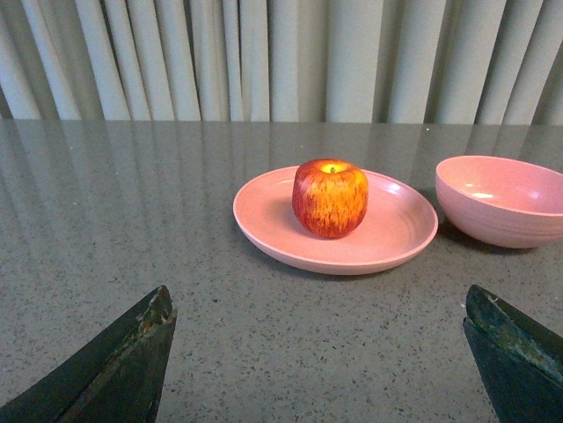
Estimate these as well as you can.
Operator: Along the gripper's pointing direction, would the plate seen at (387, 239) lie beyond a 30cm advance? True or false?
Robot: false
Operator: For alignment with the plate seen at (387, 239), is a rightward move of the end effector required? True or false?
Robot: true
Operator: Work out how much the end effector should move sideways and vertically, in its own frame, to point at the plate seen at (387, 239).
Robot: right 9.3cm, then down 11.6cm
